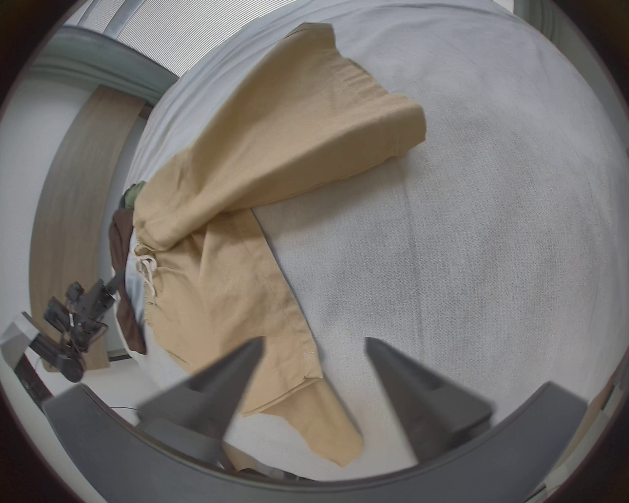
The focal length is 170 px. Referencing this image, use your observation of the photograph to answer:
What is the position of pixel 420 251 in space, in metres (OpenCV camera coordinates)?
(0.072, 0.000, 0.105)

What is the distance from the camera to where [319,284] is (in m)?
0.133

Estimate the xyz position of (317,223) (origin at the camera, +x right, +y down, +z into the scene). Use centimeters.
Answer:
(0.3, -2.3, 13.7)

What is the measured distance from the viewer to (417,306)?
4.04 inches

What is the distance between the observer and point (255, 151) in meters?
0.139

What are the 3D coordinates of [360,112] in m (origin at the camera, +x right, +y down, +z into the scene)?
(0.031, -0.092, 0.091)

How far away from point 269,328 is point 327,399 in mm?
78

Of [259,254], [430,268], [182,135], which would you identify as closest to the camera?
[430,268]

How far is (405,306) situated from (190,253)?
0.232 meters

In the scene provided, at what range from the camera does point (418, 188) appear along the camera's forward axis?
0.107 meters

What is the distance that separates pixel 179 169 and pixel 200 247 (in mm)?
102

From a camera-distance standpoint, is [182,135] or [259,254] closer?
[259,254]

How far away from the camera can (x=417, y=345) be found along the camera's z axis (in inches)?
3.92

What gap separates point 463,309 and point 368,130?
130 millimetres

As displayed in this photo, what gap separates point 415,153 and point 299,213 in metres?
0.106

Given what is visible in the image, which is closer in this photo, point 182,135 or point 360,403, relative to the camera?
point 360,403

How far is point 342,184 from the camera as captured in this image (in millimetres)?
128

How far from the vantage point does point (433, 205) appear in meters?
0.102

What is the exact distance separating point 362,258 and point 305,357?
0.094 metres

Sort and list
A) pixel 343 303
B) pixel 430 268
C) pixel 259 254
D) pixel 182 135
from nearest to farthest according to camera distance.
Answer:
pixel 430 268
pixel 343 303
pixel 259 254
pixel 182 135

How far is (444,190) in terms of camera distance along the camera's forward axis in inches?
3.90

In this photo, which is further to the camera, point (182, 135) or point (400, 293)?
point (182, 135)

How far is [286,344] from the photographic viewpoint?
0.441ft
